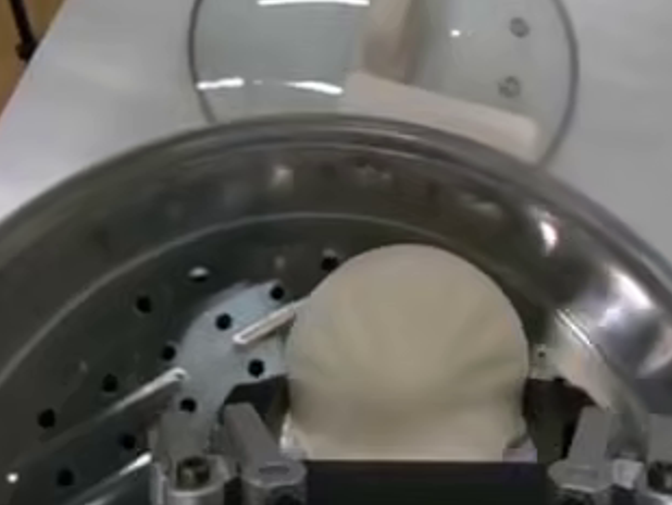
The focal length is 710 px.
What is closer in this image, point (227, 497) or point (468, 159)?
point (227, 497)

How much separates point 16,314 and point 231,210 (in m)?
0.090

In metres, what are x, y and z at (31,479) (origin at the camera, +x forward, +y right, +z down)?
(0.270, -0.112, 0.083)

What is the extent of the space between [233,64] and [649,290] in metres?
0.357

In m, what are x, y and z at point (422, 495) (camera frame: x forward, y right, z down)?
(0.152, 0.019, 0.051)

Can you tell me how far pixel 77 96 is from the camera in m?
0.493

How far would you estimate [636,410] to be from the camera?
27.9cm

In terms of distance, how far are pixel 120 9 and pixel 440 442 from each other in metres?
0.423

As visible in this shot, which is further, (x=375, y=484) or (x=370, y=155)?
(x=370, y=155)

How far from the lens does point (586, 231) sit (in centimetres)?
23.9

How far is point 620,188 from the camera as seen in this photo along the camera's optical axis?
0.489 metres

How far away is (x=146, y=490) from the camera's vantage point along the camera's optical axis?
0.890ft

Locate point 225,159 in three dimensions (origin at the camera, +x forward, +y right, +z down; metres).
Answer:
(0.252, -0.039, -0.033)

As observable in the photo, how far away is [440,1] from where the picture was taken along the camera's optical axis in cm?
53.0

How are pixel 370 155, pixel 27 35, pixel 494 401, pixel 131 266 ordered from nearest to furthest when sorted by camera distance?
pixel 494 401 < pixel 370 155 < pixel 131 266 < pixel 27 35

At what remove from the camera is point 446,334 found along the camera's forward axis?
0.754ft

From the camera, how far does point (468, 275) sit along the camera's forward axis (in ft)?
0.791

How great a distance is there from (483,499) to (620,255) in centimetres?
12.0

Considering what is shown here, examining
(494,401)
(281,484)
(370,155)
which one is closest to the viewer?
(281,484)

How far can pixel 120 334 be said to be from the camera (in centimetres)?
29.0

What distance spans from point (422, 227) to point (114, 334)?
13.2 centimetres

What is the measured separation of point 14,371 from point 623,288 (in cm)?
22.8

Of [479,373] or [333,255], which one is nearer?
[479,373]
